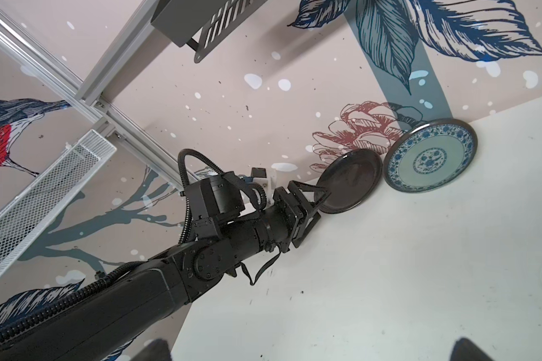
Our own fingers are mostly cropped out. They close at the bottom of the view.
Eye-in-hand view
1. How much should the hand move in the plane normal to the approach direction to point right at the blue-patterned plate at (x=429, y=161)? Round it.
right 8 inches / down 3 inches
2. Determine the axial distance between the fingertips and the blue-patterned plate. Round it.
15 inches
